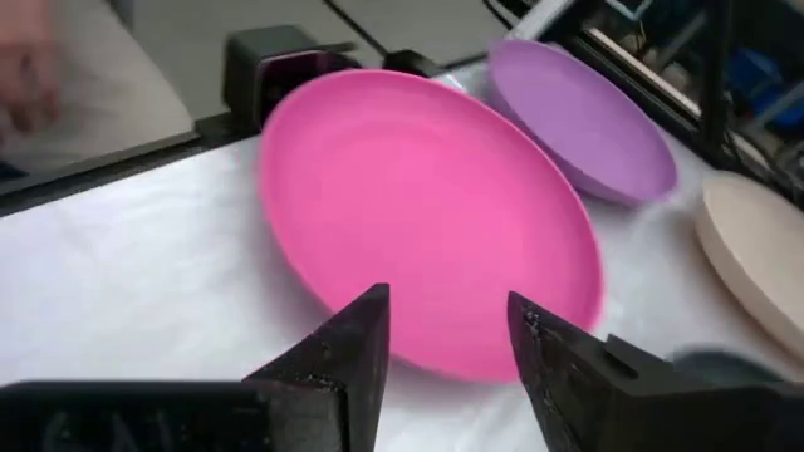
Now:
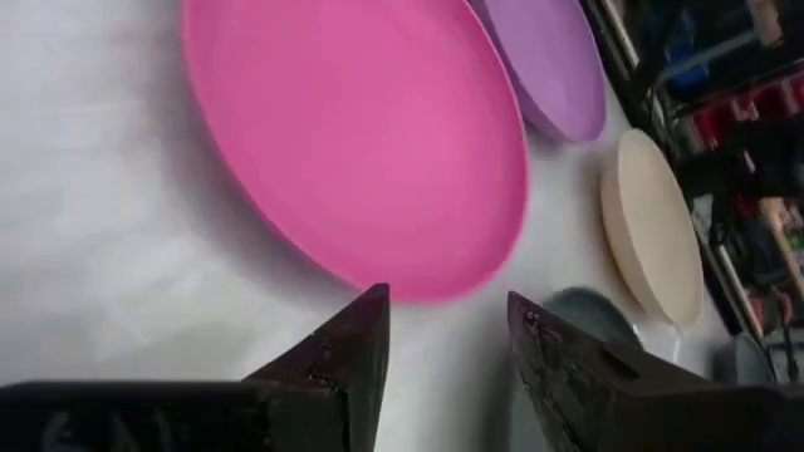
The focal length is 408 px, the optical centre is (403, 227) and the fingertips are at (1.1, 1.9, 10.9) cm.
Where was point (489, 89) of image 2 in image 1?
[534, 171]
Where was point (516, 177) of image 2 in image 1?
[583, 239]
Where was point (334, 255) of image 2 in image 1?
[411, 345]
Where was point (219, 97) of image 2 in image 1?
[294, 229]
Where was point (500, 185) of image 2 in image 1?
[570, 254]
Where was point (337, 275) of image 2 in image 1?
[422, 367]
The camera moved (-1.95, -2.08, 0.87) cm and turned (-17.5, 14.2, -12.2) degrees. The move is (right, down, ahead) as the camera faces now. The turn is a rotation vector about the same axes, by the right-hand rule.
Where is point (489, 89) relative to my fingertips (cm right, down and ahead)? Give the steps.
Match in image 1: (534, 171)
Lens distortion: small
With the camera's turn undone = (534, 171) rotated by (17.5, -14.2, 12.2) degrees = (457, 62)
Disparity in x = 457 - 489 = -32 px
Pixels from centre = 457 - 403 = 54 px
Depth = (focal length * move right - pixels from centre * move ahead) / disparity = (408 * (-1.95) - 54 * 0.87) / (-32) = (-795.6 - 46.98) / (-32) = -842.58 / (-32) = 26.3 cm
Right of the camera = (x - centre x) * depth / focal length = (489 - 403) * 26.3 / 408 = 5.5 cm
Down from the camera = (y - centre y) * depth / focal length = (89 - 227) * 26.3 / 408 = -8.9 cm
From the fingertips = (right, down, depth) - fingertips = (5.5, -8.9, 26.3) - (1.1, 1.9, 10.9) = (4.4, -10.8, 15.4) cm
Between the fingers? no
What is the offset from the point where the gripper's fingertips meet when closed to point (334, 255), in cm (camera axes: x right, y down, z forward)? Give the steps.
Match in image 1: (411, 345)
Lens distortion: small
With the camera's turn undone = (411, 345) rotated by (17.5, -14.2, 12.2) degrees = (298, 207)
Disparity in y = 207 - 255 = -48 px
Pixels from centre = 207 - 227 = -20 px
Depth = (focal length * move down - pixels from centre * move ahead) / disparity = (408 * (-2.08) - (-20) * 0.87) / (-48) = (-848.64 - (-17.4)) / (-48) = -831.24 / (-48) = 17.3 cm
Right of the camera = (x - centre x) * depth / focal length = (334 - 403) * 17.3 / 408 = -2.9 cm
Down from the camera = (y - centre y) * depth / focal length = (255 - 227) * 17.3 / 408 = 1.2 cm
From the fingertips = (right, down, depth) - fingertips = (-2.9, 1.2, 17.3) - (1.1, 1.9, 10.9) = (-4.0, -0.7, 6.4) cm
Between the fingers? no
